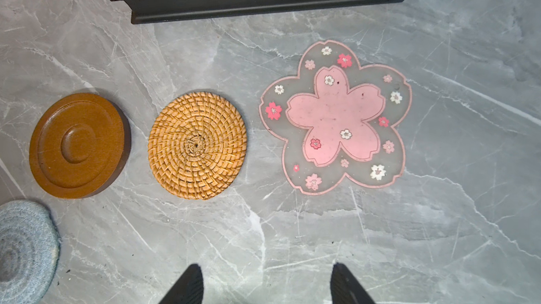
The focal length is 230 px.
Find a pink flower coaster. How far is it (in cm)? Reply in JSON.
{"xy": [335, 118], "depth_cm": 24.1}
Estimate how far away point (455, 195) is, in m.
0.22
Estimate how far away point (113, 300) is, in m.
0.23
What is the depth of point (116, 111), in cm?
25.4
